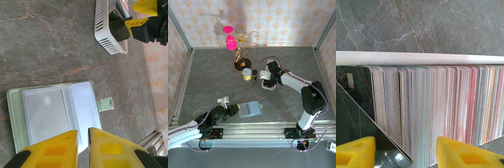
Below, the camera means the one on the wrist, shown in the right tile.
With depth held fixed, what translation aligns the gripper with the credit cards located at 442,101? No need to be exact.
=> 3 cm to the right, 1 cm up
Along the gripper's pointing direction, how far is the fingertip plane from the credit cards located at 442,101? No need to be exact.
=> ~3 cm
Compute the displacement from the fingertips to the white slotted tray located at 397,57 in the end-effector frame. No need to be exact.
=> 1 cm to the left, 5 cm up, 4 cm forward
